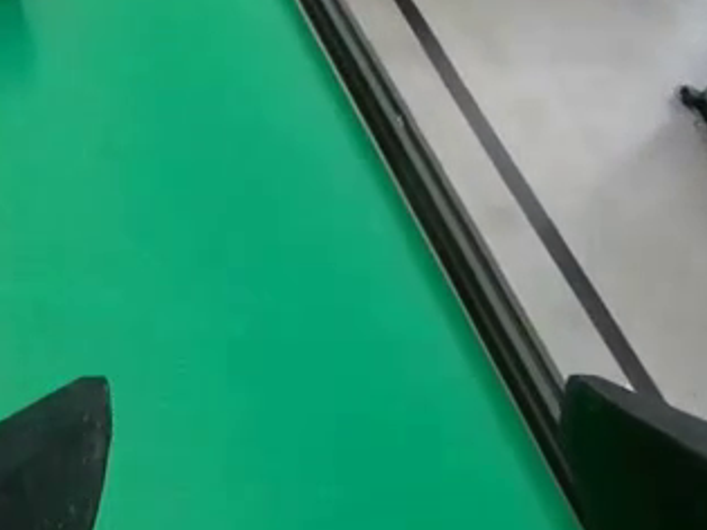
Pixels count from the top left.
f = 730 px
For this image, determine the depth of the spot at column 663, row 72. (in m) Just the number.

2.606

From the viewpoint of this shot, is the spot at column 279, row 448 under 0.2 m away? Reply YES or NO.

NO

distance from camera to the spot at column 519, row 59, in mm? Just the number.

2272

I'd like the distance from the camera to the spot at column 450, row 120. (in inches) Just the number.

77.1

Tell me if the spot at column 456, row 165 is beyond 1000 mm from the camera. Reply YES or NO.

YES

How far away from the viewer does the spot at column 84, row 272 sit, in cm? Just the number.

32.1

